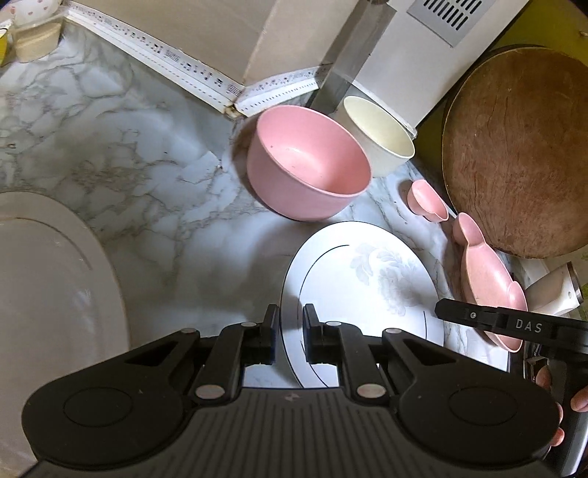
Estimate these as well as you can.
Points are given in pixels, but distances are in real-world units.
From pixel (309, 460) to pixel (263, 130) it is 24 cm.
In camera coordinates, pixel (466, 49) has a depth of 24 cm.
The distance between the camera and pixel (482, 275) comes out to 35 cm.
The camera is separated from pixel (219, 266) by 20 cm.
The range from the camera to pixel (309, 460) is 4 cm.
